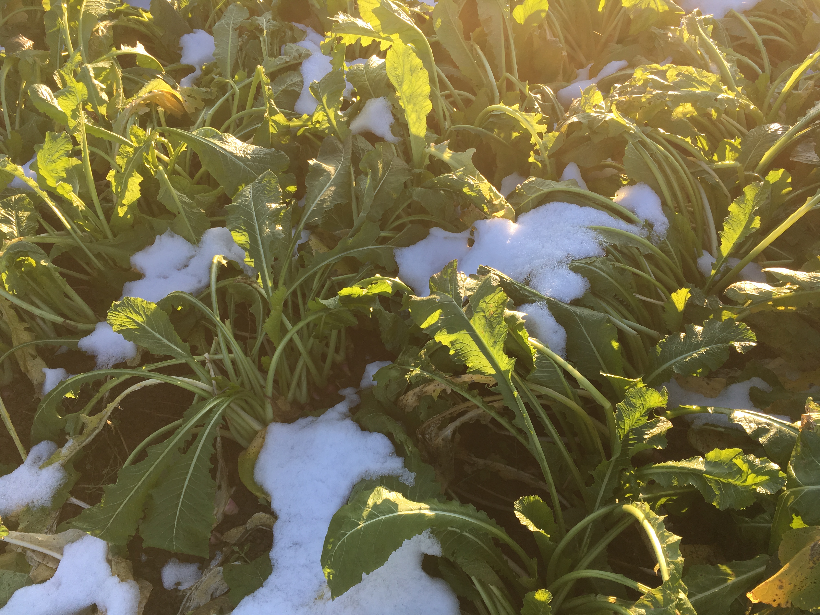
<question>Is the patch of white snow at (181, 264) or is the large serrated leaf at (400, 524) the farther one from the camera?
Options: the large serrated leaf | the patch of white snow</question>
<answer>the patch of white snow</answer>
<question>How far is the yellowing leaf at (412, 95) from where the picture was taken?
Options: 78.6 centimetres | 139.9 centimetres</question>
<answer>78.6 centimetres</answer>
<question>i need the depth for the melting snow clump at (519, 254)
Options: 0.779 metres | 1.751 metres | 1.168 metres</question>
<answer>0.779 metres</answer>
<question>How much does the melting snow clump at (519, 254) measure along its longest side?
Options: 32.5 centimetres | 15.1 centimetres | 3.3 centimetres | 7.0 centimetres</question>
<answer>32.5 centimetres</answer>
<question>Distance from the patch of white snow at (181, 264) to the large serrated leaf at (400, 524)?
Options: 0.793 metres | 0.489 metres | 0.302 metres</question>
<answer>0.489 metres</answer>
